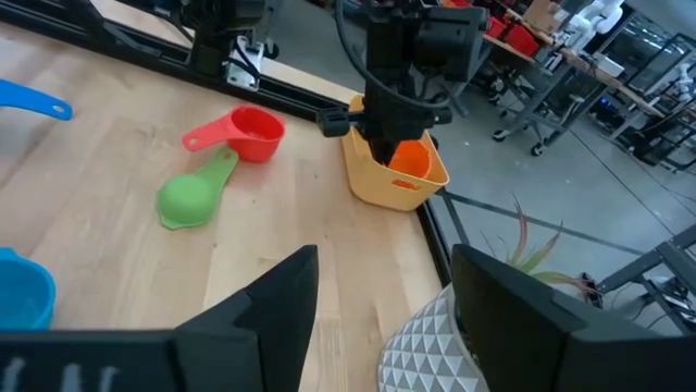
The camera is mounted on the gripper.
Prompt: Pulled directly away from the camera, would the blue cup located at 27,284 lead the way ahead of the red cup located at 235,124?
Response: no

Prompt: Trimming a strip off just one side edge, which side, right or left, would you crop to cut out the red cup located at 235,124 but keep the blue cup located at 27,284?
Response: right

Prompt: If I exchange the positions of the blue cup located at 27,284 and the red cup located at 235,124, which way does the red cup located at 235,124 travel in this photo, right or left?
Response: left

Prompt: If the camera were focused on the blue cup located at 27,284, would switching to the red cup located at 235,124 mean focusing nearer?
Response: no

